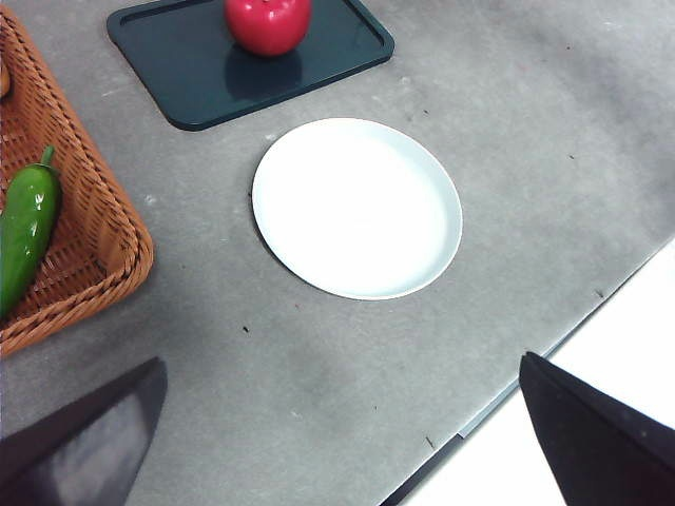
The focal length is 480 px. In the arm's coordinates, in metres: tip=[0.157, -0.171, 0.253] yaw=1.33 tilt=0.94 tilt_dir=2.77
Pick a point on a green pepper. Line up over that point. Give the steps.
Green pepper: at (26, 226)
Going straight down, the gripper lands at: (286, 486)
Error right in the image ≈ -0.187 m
Error up in the image ≈ 0.151 m
Image right, in the arm's axes = (cos(yaw), sin(yaw)) = (cos(1.33), sin(1.33)) = (0.238, 0.971)
Image up, in the arm's axes = (-sin(yaw), cos(yaw)) = (-0.971, 0.238)
Move = error right · image right + error up · image up = -0.187 · (0.238, 0.971) + 0.151 · (-0.971, 0.238) = (-0.191, -0.146) m
New position = tip + move = (0.157, -0.171) + (-0.191, -0.146) = (-0.034, -0.317) m
Length of the move = √((-0.191)² + (-0.146)²) = 0.240 m
Lined up already (within 0.02 m)? 0.240 ≥ 0.02, so no
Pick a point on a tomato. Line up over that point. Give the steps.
Tomato: at (269, 23)
Going straight down, the gripper lands at: (286, 486)
Error right in the image ≈ -0.044 m
Error up in the image ≈ 0.384 m
Image right, in the arm's axes = (cos(yaw), sin(yaw)) = (cos(1.33), sin(1.33)) = (0.238, 0.971)
Image up, in the arm's axes = (-sin(yaw), cos(yaw)) = (-0.971, 0.238)
Move = error right · image right + error up · image up = -0.044 · (0.238, 0.971) + 0.384 · (-0.971, 0.238) = (-0.383, 0.049) m
New position = tip + move = (0.157, -0.171) + (-0.383, 0.049) = (-0.226, -0.122) m
Length of the move = √((-0.383)² + 0.049²) = 0.386 m
Lined up already (within 0.02 m)? 0.386 ≥ 0.02, so no
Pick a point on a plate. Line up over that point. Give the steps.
Plate: at (358, 207)
Going straight down, the gripper lands at: (286, 486)
Error right in the image ≈ 0.050 m
Error up in the image ≈ 0.225 m
Image right, in the arm's axes = (cos(yaw), sin(yaw)) = (cos(1.33), sin(1.33)) = (0.238, 0.971)
Image up, in the arm's axes = (-sin(yaw), cos(yaw)) = (-0.971, 0.238)
Move = error right · image right + error up · image up = 0.050 · (0.238, 0.971) + 0.225 · (-0.971, 0.238) = (-0.207, 0.102) m
New position = tip + move = (0.157, -0.171) + (-0.207, 0.102) = (-0.050, -0.069) m
Length of the move = √((-0.207)² + 0.102²) = 0.231 m
Lined up already (within 0.02 m)? 0.231 ≥ 0.02, so no
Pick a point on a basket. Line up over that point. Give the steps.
Basket: at (100, 226)
Going straight down, the gripper lands at: (286, 486)
Error right in the image ≈ -0.141 m
Error up in the image ≈ 0.155 m
Image right, in the arm's axes = (cos(yaw), sin(yaw)) = (cos(1.33), sin(1.33)) = (0.238, 0.971)
Image up, in the arm's axes = (-sin(yaw), cos(yaw)) = (-0.971, 0.238)
Move = error right · image right + error up · image up = -0.141 · (0.238, 0.971) + 0.155 · (-0.971, 0.238) = (-0.184, -0.100) m
New position = tip + move = (0.157, -0.171) + (-0.184, -0.100) = (-0.027, -0.271) m
Length of the move = √((-0.184)² + (-0.100)²) = 0.209 m
Lined up already (within 0.02 m)? 0.209 ≥ 0.02, so no
